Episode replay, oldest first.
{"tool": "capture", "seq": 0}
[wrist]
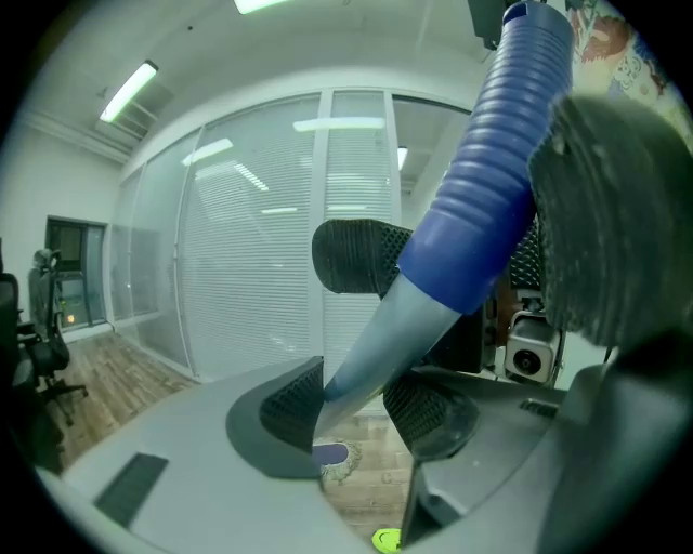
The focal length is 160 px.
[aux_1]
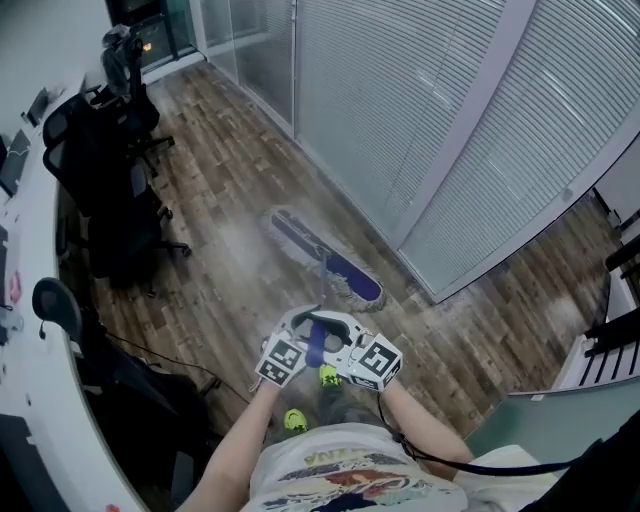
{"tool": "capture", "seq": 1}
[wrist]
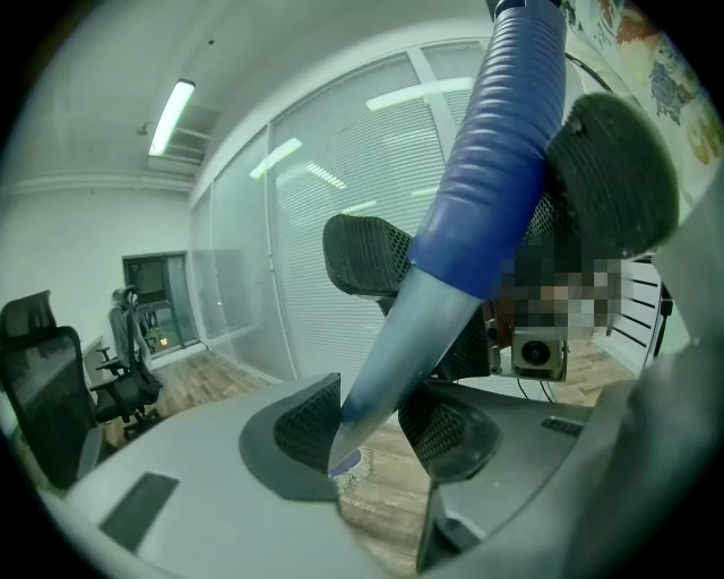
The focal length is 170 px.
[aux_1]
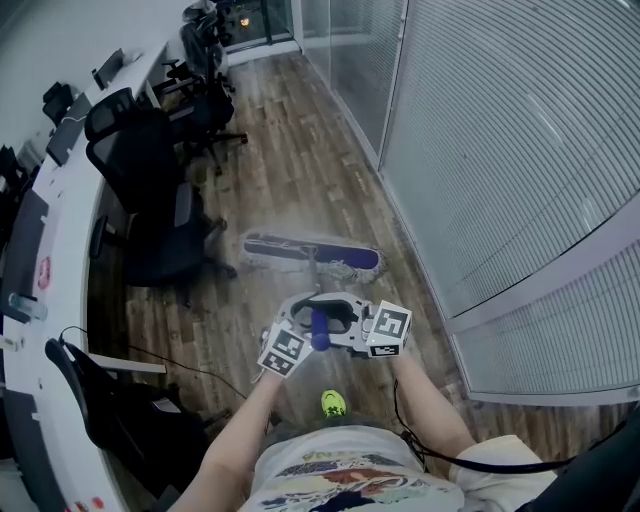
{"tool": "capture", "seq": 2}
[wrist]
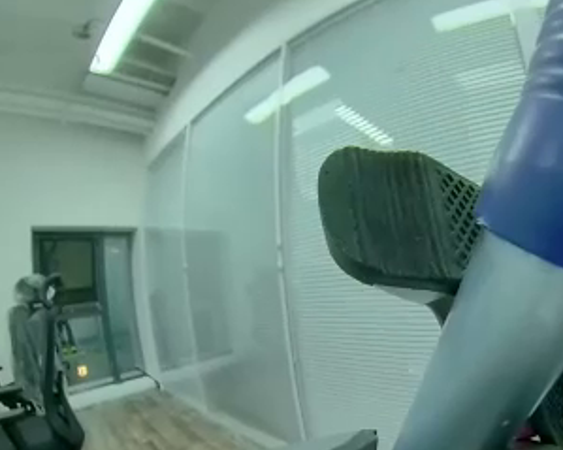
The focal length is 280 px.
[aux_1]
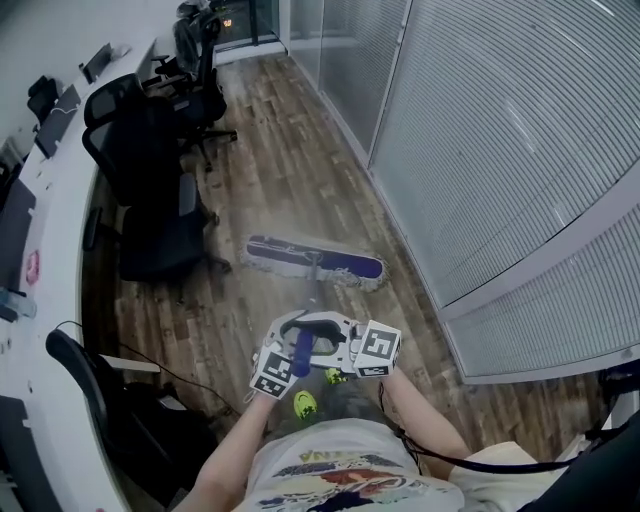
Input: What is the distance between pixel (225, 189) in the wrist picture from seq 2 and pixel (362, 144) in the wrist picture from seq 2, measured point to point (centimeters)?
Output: 109.3
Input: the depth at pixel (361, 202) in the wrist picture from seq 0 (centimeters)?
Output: 90.8
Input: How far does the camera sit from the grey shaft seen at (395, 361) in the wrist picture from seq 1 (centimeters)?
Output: 7.6
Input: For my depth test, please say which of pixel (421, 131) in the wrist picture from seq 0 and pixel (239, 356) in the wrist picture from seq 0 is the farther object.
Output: pixel (421, 131) in the wrist picture from seq 0
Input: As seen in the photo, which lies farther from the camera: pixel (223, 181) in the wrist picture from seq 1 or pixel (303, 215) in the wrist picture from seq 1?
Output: pixel (223, 181) in the wrist picture from seq 1
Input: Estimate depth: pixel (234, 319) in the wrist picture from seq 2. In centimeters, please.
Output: 185.9
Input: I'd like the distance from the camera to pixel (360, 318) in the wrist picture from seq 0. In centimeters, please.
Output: 95.2
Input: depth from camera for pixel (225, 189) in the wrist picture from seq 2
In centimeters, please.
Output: 203.5
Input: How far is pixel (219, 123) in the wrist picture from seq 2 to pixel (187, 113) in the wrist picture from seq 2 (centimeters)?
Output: 68.8
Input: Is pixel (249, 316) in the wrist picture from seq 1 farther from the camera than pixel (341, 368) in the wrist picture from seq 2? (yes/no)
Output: Yes.
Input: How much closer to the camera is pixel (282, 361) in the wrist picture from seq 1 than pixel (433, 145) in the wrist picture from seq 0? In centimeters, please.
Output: 120.9
